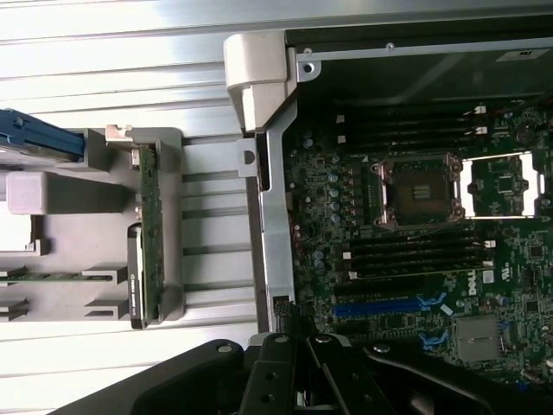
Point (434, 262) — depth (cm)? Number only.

35.2

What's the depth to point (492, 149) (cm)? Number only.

35.4

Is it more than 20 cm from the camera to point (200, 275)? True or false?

True

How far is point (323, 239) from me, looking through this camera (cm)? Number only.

35.3

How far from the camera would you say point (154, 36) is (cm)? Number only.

36.6

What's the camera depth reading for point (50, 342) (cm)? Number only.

37.2

